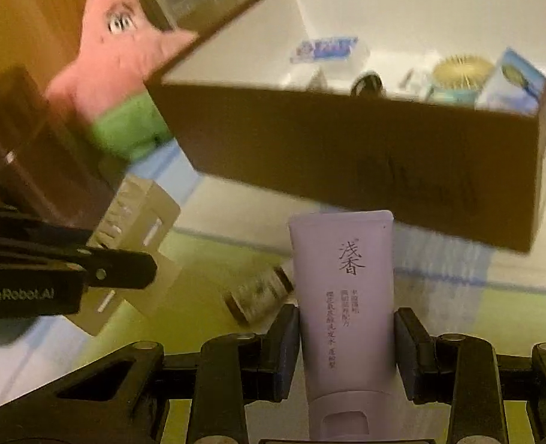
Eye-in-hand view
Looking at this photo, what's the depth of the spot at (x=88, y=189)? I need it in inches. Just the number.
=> 18
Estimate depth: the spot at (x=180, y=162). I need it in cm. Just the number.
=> 50
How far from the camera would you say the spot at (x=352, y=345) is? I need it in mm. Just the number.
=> 125
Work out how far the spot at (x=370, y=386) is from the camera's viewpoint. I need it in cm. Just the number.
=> 12
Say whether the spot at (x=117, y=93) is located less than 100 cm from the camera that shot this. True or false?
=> True.
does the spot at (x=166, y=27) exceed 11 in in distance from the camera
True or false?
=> True.
